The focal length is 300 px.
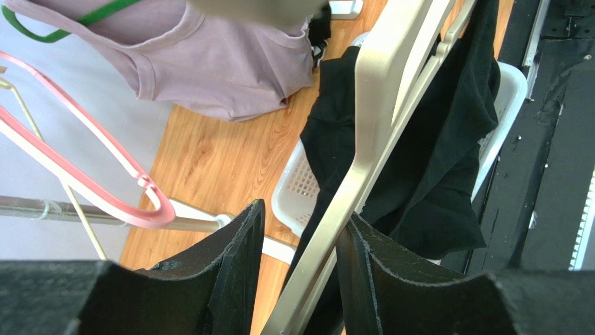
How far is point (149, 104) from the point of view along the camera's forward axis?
0.738 m

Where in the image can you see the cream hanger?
(377, 104)

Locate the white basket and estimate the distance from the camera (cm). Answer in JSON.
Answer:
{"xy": [300, 188], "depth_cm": 54.0}

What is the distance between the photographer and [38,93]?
1.785 feet

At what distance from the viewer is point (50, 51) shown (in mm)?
547

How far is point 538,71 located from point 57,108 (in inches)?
33.64

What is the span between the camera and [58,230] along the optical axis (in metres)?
0.630

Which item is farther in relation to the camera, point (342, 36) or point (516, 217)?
point (342, 36)

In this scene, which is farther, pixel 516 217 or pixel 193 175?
pixel 193 175

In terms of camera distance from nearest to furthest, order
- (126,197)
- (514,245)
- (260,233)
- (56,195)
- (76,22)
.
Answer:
(260,233) < (76,22) < (514,245) < (56,195) < (126,197)

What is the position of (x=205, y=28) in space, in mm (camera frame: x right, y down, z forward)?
(-126, -187, 394)

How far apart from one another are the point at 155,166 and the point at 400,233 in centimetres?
64.2

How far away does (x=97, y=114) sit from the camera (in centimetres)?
64.1

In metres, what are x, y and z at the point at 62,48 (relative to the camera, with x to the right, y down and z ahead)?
(-0.449, -0.230, 0.561)

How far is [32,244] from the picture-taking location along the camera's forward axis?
59.6 centimetres

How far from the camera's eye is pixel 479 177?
1.273ft

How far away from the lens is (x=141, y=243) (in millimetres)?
750

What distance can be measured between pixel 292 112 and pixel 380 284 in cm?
60.1

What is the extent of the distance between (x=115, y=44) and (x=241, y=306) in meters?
0.464
